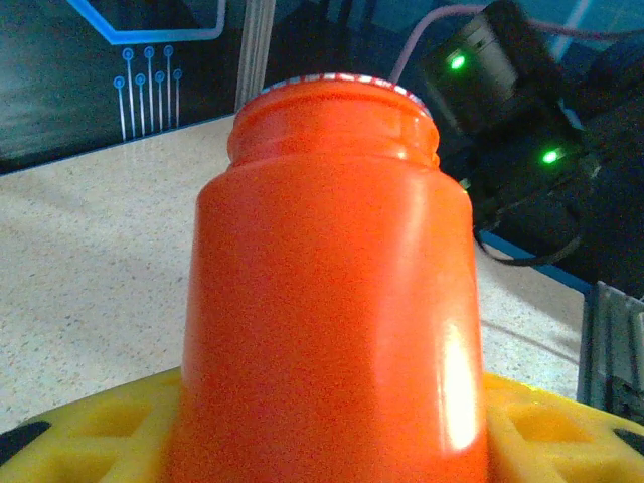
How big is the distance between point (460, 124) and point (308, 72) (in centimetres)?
54.7

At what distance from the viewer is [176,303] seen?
0.402 meters

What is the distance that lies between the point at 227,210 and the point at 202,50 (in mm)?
737

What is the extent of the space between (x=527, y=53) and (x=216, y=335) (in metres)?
0.257

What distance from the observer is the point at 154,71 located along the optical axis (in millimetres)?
629

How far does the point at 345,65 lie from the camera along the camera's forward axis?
2.284 ft

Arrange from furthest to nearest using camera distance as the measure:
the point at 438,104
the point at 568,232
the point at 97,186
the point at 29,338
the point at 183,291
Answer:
1. the point at 568,232
2. the point at 97,186
3. the point at 183,291
4. the point at 29,338
5. the point at 438,104

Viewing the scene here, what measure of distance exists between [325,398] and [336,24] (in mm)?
739

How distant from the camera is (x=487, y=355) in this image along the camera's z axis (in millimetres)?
441

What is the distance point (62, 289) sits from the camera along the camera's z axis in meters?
0.382

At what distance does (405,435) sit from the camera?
0.051 metres

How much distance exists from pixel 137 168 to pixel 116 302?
0.856 feet

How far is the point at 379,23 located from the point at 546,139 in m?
0.492

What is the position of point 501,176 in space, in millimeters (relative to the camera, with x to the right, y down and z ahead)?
(120, -43, 261)

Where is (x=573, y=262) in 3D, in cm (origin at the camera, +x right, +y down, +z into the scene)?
(40.4, 3.4, 62.5)

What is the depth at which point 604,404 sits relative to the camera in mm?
422

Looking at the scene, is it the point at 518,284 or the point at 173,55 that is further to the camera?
the point at 173,55

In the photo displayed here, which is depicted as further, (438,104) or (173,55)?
(173,55)

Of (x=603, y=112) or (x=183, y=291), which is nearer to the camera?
(x=603, y=112)

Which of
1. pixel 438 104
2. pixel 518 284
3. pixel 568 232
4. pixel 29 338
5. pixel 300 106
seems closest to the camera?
pixel 300 106

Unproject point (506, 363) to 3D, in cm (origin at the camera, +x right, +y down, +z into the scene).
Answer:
(20.8, 13.8, 43.8)

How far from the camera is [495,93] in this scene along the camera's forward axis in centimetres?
24.3

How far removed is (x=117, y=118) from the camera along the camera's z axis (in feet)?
2.011
